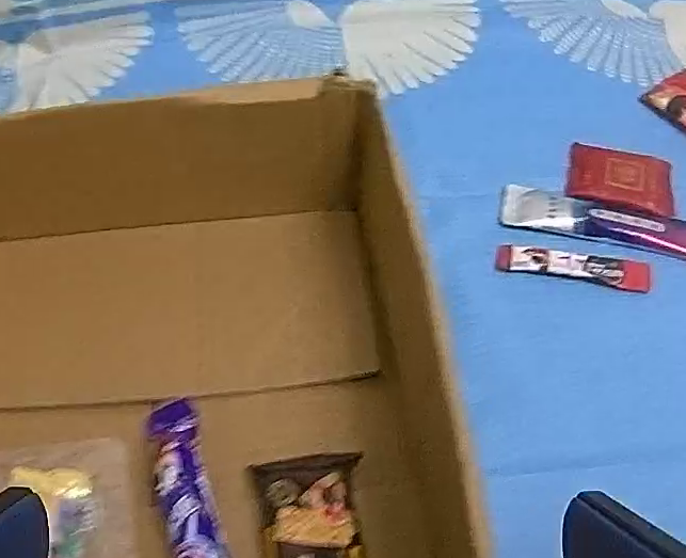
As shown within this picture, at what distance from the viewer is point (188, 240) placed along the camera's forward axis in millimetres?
504

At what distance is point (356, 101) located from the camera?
452 millimetres

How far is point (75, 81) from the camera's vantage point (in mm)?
661

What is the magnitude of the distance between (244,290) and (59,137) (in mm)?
147

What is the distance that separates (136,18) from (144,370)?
0.393m

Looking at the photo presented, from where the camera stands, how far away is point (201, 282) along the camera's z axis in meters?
0.484

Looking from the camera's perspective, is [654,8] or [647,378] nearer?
[647,378]

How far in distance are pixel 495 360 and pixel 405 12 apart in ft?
1.197

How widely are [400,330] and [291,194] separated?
13.7cm

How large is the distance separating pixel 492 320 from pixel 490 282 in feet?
0.101

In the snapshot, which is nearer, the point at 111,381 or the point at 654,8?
the point at 111,381

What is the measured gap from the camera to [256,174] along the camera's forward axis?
48.9 centimetres

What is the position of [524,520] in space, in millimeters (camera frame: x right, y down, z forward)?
(100, 131, 412)

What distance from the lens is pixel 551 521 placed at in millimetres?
411

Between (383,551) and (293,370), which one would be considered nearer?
(383,551)

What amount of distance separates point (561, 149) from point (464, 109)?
0.086 meters

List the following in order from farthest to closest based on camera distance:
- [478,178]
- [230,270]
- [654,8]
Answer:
[654,8] → [478,178] → [230,270]

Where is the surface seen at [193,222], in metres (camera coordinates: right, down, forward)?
(-0.098, -0.037, 0.513)

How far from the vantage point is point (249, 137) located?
18.39 inches

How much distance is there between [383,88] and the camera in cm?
64.2

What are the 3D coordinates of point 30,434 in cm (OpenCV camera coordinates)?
(-17.5, 8.7, 41.5)

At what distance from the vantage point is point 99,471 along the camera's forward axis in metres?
0.396

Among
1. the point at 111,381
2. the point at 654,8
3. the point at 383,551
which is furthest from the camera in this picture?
the point at 654,8
